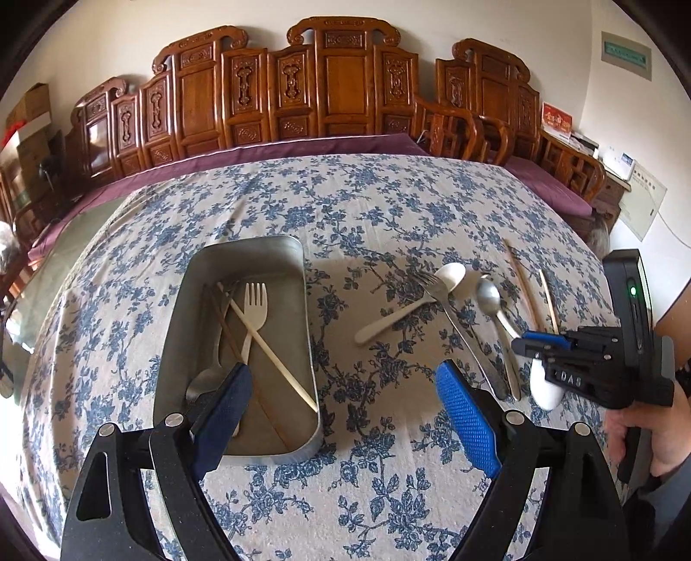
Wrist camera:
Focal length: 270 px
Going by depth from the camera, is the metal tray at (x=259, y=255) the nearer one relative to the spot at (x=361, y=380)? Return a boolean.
False
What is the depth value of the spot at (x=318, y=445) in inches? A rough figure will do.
6
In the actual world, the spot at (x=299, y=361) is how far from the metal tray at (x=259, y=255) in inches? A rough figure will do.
5
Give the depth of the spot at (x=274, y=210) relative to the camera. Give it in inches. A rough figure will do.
16
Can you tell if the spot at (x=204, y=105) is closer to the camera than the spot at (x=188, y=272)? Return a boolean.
False
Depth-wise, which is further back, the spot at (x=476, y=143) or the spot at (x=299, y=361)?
spot at (x=476, y=143)
